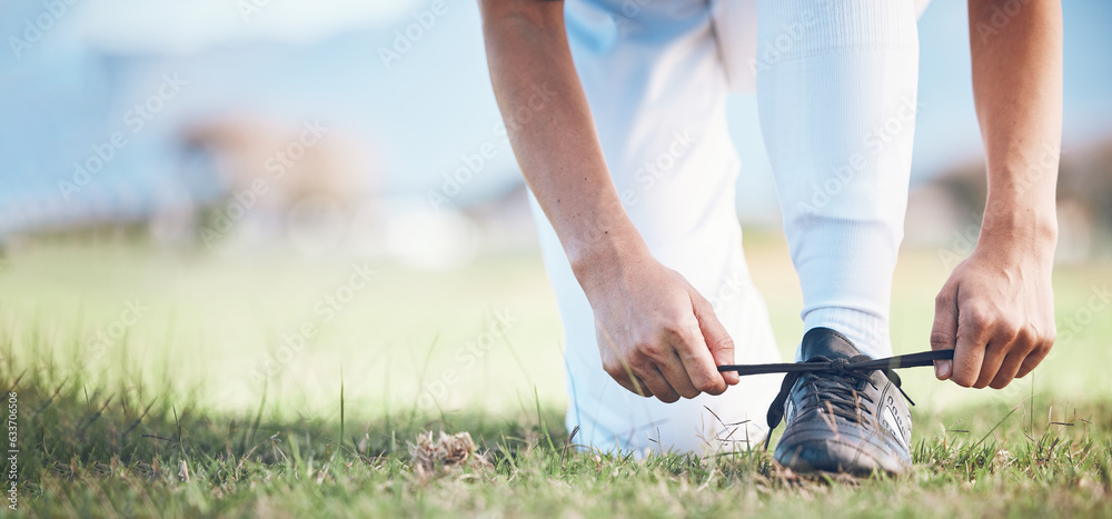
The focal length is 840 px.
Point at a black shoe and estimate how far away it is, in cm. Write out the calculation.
Pixel: (842, 413)
Endpoints: (803, 337), (897, 472)
Span in the image = sqrt((897 - 803)^2 + (472 - 337)^2) = 165 px
Real span: about 12.5 cm
Depth = focal length * real span / span in the image = 840 * 12.5 / 165 = 63.6 cm
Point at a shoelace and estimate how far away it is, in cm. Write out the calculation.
Pixel: (836, 379)
Endpoints: (718, 370), (952, 357)
Span in the image = sqrt((952 - 718)^2 + (370 - 357)^2) = 234 px
Real span: about 18.1 cm
Depth = focal length * real span / span in the image = 840 * 18.1 / 234 = 65.0 cm
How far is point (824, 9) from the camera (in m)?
0.703
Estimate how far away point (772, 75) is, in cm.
74.0
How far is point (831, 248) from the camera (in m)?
0.692
